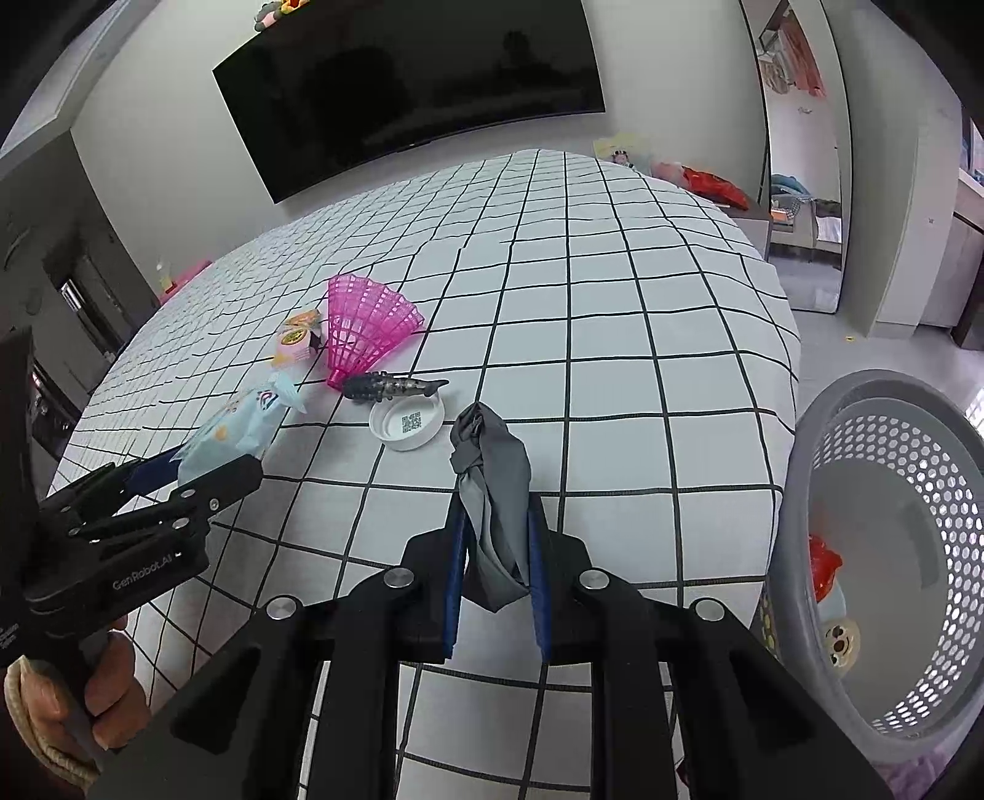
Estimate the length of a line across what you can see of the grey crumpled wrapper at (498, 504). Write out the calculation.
True size ≈ 2.0 cm
Edges: (465, 510), (529, 500)
Size in the image = √((529 - 465)² + (510 - 500)²) = 65 px
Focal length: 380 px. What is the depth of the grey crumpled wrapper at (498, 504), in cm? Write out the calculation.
Distance = focal length · true size / size in the image = 380 · 2.0 / 65 = 11.7 cm
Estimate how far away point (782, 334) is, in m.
0.185
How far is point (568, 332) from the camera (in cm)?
21.3
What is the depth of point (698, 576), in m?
0.116
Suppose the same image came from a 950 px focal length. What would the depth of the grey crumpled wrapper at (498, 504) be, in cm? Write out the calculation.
Distance = focal length · true size / size in the image = 950 · 2.0 / 65 = 29.2 cm
